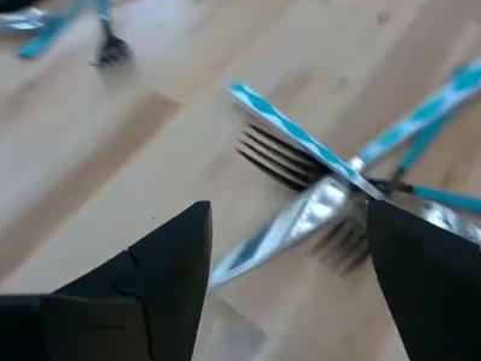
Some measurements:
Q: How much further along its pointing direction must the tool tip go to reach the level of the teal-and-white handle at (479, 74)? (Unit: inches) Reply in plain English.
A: Projected onto the approach axis, the distance from the fingertips to the teal-and-white handle at (479, 74) comes to 5.5 inches.
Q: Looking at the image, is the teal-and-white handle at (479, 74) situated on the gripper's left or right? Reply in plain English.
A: To line up with the teal-and-white handle at (479, 74), the gripper must shift right.
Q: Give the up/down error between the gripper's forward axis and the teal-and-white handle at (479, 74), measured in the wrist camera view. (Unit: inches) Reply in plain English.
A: The up/down offset of the teal-and-white handle at (479, 74) from the tool axis, in the gripper frame, is 0.8 inches up.
